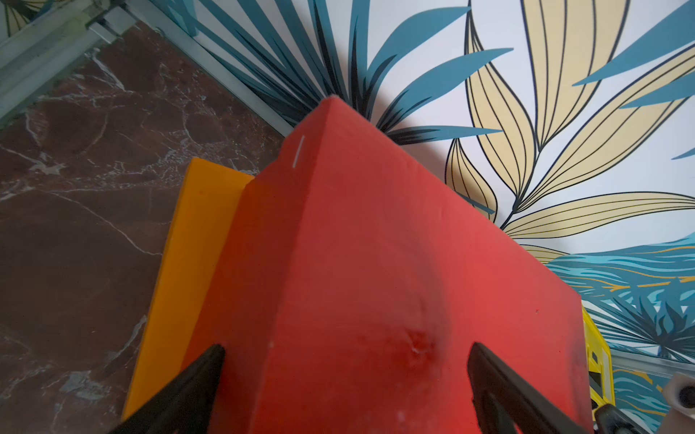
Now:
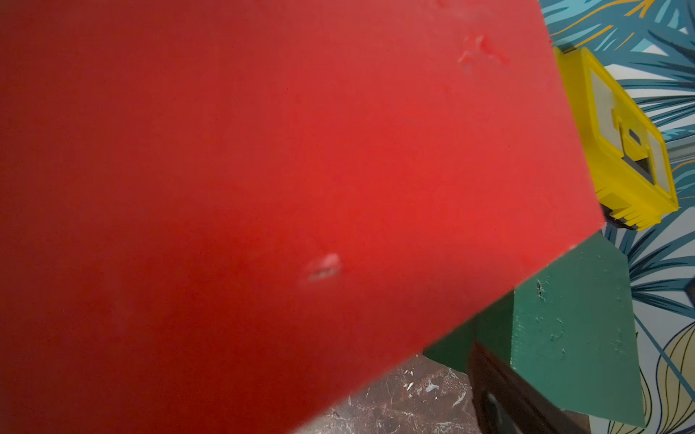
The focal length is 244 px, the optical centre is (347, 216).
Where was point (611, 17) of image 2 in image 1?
[593, 284]
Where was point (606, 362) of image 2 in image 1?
out of view
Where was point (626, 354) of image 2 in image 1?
out of view
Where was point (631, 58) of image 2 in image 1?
[599, 303]
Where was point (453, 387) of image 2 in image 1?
out of view
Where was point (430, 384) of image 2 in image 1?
out of view
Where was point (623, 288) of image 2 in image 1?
out of view
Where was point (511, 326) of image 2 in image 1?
out of view
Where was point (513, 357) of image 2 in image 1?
out of view
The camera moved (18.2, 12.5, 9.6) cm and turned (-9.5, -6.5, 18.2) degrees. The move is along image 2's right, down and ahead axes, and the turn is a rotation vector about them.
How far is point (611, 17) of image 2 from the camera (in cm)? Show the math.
Match in image 1: (593, 284)
Lens distortion: small, but non-square pixels can throw off triangulation
Depth ≈ 30.5 cm
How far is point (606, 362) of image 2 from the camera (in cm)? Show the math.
Match in image 1: out of view, so can't triangulate
Depth ≈ 33.8 cm
